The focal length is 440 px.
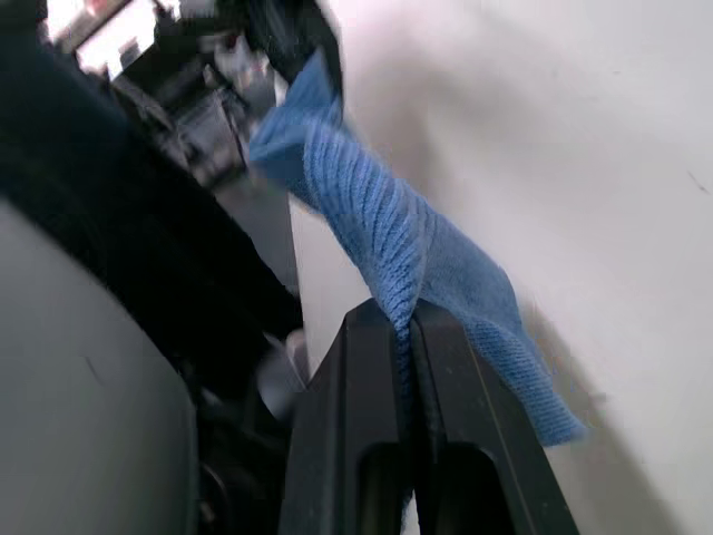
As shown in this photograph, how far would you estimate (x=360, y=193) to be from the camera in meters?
0.095

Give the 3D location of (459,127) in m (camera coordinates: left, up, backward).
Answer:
(-0.055, 0.072, -0.230)

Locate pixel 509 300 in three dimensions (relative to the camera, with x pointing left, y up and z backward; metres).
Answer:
(-0.054, -0.013, -0.153)

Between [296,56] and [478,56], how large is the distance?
12.4cm

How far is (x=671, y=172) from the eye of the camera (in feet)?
0.527

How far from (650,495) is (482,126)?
0.170 m

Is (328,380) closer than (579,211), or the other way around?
(328,380)

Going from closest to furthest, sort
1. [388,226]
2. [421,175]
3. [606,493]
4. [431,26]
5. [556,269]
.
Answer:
[388,226] → [606,493] → [556,269] → [421,175] → [431,26]

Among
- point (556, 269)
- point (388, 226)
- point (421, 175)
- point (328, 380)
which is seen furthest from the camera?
point (421, 175)

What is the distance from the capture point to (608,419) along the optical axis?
131 mm

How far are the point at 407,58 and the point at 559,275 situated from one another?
7.71 inches

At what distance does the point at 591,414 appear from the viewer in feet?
0.440

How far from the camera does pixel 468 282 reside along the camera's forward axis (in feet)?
0.409

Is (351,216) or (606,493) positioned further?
(606,493)

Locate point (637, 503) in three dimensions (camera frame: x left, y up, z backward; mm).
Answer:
(-78, -66, -119)

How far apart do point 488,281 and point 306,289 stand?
114 millimetres

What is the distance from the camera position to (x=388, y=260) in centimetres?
8.6

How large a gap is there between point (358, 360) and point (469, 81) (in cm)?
22.3

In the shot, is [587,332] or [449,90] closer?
[587,332]

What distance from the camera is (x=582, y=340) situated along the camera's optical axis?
0.147 meters

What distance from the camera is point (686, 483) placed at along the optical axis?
11.7cm

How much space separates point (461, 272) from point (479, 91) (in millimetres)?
155

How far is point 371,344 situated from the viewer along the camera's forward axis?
0.231 feet
